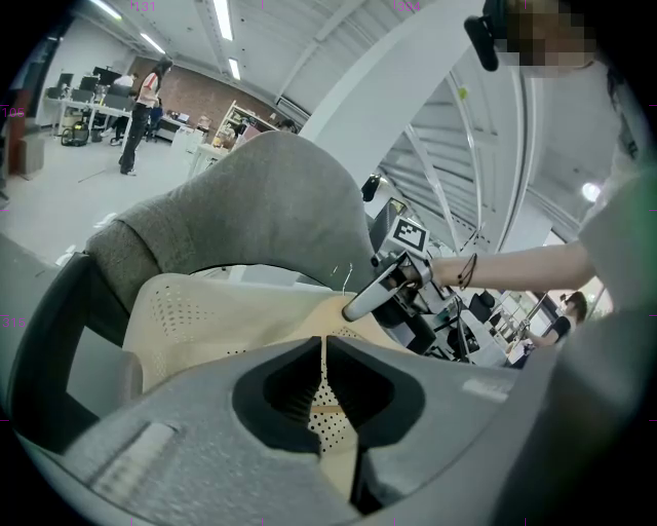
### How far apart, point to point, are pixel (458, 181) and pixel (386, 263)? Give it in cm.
158.6

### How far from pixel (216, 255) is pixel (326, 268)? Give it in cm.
24.1

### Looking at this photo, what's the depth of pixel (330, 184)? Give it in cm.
30.4

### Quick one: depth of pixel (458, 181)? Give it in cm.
108.4

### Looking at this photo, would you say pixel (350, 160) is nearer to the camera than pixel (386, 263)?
no

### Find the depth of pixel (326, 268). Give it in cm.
37.9

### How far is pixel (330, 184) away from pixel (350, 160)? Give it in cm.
17.3

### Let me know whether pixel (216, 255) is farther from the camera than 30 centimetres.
no

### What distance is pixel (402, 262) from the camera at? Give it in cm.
22.4

